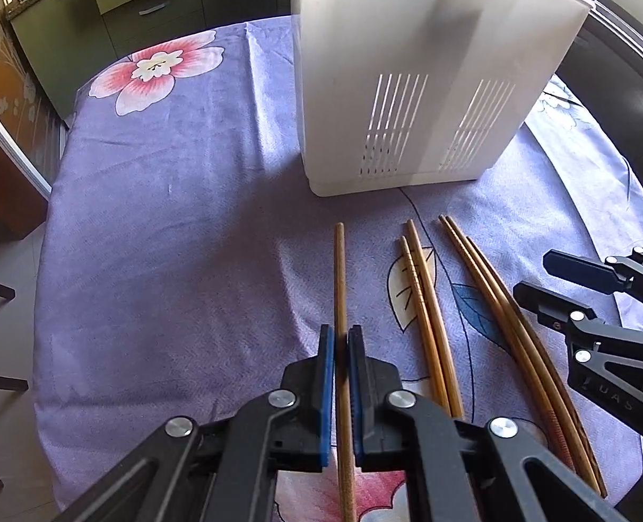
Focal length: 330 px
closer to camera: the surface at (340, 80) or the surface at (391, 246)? the surface at (340, 80)
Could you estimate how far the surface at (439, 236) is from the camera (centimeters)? about 19.8 cm
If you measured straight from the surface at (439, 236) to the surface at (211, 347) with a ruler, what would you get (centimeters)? about 15.2 cm
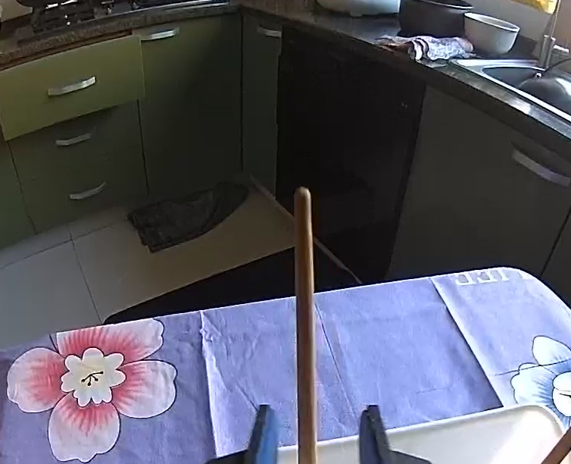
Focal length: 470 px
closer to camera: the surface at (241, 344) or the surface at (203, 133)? the surface at (241, 344)
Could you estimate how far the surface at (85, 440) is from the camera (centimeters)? about 32.8 cm
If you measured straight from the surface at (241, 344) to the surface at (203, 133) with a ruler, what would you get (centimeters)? about 144.1 cm
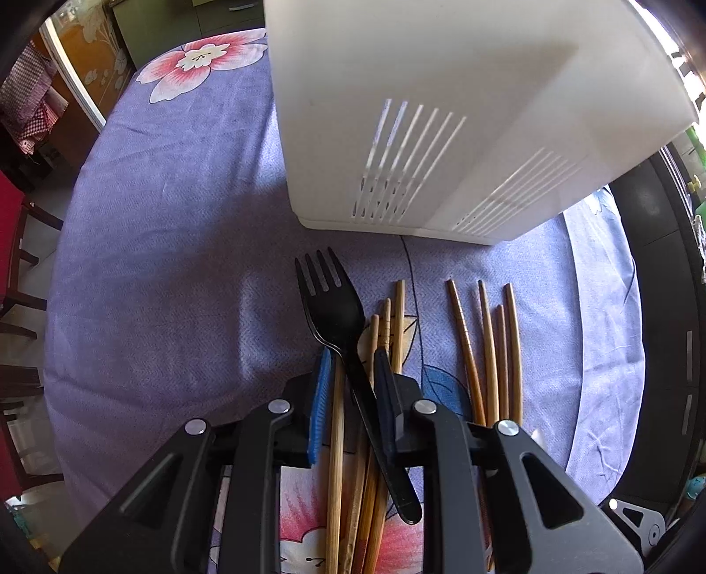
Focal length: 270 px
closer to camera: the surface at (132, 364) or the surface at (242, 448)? the surface at (242, 448)
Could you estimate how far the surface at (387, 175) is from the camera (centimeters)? about 9.3 cm
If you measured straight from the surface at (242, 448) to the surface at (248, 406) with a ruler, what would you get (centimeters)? about 6.9 cm
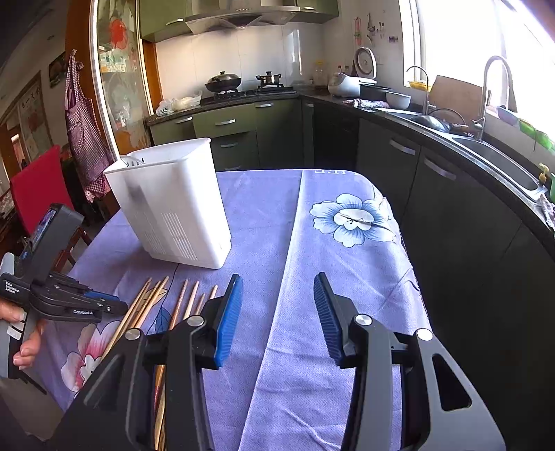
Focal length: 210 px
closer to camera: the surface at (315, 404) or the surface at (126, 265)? the surface at (315, 404)
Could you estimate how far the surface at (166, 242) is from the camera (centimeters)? about 25.3 cm
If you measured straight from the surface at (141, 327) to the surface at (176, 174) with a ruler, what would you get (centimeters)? about 18.9 cm
